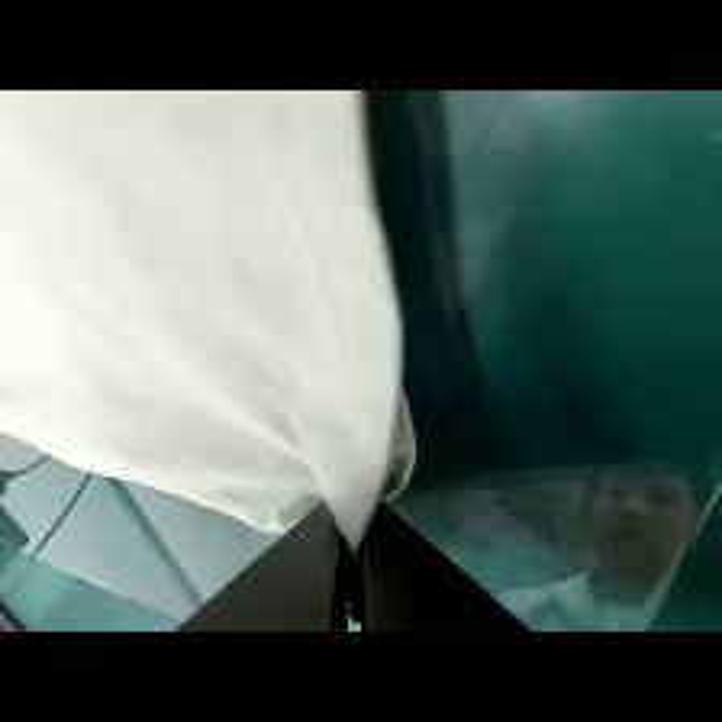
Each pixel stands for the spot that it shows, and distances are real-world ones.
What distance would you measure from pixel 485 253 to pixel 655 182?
25 mm

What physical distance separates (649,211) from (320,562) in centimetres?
7.4

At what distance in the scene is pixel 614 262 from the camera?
0.328 ft

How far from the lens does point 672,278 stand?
3.84 inches

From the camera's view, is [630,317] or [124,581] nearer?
[630,317]

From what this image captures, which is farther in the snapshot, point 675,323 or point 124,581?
point 124,581

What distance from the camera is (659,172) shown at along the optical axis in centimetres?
8.9

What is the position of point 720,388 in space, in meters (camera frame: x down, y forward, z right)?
(-0.002, 0.105, 0.057)

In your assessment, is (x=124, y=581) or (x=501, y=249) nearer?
(x=501, y=249)

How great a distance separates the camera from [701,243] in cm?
9.2

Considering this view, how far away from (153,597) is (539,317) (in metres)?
0.237

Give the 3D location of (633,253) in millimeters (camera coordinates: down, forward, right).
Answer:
(-20, 98, 42)

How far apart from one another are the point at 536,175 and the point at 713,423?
0.046 meters

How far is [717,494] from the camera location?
0.387ft

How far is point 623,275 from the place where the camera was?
10.1 centimetres

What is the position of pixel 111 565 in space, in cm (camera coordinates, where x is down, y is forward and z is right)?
(6.8, 30.3, -8.3)

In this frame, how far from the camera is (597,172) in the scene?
0.093 m

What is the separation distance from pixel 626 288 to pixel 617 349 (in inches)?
0.43

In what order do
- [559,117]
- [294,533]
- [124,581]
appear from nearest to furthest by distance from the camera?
[559,117] < [294,533] < [124,581]

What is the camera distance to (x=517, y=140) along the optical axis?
3.75 inches

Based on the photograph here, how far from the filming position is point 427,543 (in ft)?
0.449

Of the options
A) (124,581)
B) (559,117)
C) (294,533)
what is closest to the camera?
(559,117)
